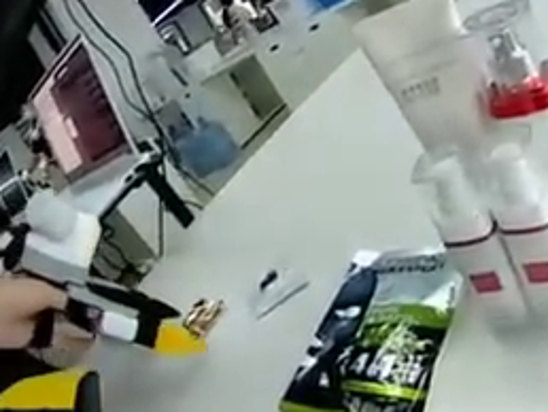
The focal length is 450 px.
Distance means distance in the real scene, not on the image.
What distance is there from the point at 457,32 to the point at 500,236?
103 millimetres

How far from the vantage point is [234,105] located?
388.1cm

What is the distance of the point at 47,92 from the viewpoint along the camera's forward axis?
2.660 ft

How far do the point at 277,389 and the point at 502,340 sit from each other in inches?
6.66

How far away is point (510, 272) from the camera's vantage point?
7.77 inches

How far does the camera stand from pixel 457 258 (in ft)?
0.68

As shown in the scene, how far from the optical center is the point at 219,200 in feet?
2.49

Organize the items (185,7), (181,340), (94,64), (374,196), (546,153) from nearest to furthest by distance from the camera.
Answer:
(546,153) < (181,340) < (374,196) < (94,64) < (185,7)

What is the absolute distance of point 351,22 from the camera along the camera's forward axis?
255.2 centimetres

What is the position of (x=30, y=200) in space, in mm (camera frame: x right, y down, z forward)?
(-219, -1, 357)

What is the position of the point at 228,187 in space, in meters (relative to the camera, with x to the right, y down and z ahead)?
(-0.081, -0.031, 0.788)

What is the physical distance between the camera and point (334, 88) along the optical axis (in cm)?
92.6

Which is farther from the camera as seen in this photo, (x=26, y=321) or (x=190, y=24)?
(x=190, y=24)

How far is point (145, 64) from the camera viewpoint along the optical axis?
156.93 inches

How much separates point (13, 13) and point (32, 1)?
6.2 cm

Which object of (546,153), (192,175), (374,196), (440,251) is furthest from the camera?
(192,175)

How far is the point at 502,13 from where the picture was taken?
0.18 metres

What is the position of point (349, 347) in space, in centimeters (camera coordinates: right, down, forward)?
(5.1, 10.1, 30.3)

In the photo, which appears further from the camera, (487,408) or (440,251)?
(440,251)

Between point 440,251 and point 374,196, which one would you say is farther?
point 374,196

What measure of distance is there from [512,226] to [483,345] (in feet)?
0.31

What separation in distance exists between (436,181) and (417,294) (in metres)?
0.14

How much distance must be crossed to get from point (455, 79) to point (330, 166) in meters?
0.39
